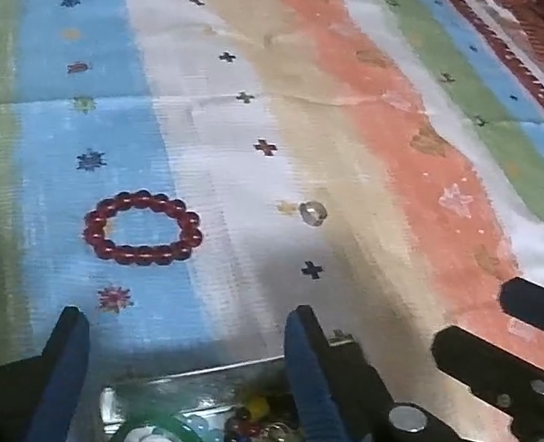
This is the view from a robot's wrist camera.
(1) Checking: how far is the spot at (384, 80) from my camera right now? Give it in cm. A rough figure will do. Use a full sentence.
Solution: Relative to the camera, the spot at (384, 80) sits at a depth of 55 cm.
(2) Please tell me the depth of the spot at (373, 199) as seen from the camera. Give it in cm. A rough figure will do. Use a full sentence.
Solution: The spot at (373, 199) lies at roughly 43 cm from the camera.
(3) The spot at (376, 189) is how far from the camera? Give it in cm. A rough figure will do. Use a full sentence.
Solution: The range from the camera to the spot at (376, 189) is 44 cm.
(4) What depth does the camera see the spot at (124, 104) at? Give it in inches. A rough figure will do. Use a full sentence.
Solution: Relative to the camera, the spot at (124, 104) sits at a depth of 16 in.
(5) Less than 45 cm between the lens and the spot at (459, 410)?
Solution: yes
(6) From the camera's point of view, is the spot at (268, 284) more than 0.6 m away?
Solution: no
